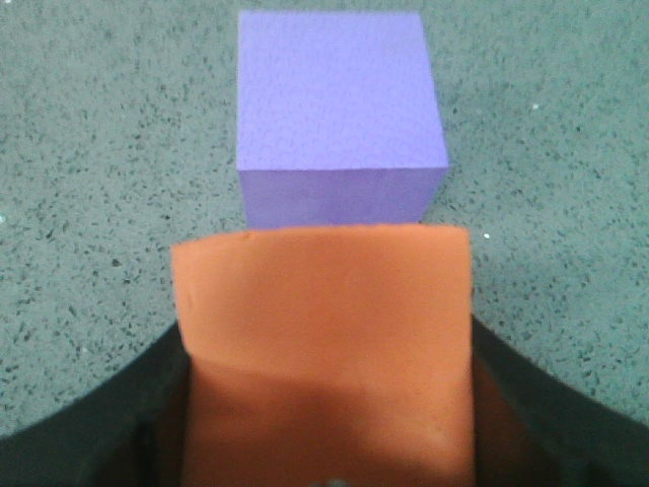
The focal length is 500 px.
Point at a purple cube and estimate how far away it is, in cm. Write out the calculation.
Location: (341, 139)
Edges: (237, 119), (439, 119)
Size in the image = 439 - 237 = 202 px
Actual size: about 5.9 cm
Distance = focal length * actual size / size in the image = 500 * 5.9 / 202 = 14.6 cm
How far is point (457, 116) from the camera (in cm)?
22.6
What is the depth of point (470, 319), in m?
0.103
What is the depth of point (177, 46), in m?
0.233
